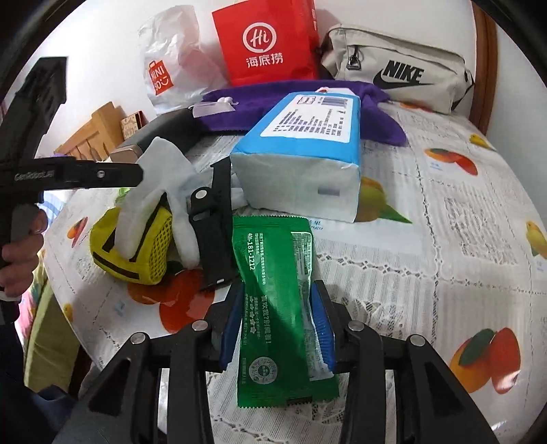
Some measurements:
**whats closer to the camera the point at [321, 114] or the point at [179, 66]**
point at [321, 114]

**How far off is the point at [140, 328] from whoever took this picture? (Unit: mm)**
118

**Is distance camera to the point at [418, 99] smaller than 700mm?**
yes

**Of the two, the point at [304, 81] and the point at [219, 397], which one is farther back?**
point at [304, 81]

**Tell me the distance from the camera to the point at [436, 315]. (Unit: mm)**
98

**Please estimate how far the point at [321, 114] lies from the point at [418, 99]. (Unit: mm)**
364

**Please give distance of the point at [140, 328] from the point at [304, 81]. (Unit: mm)**
484

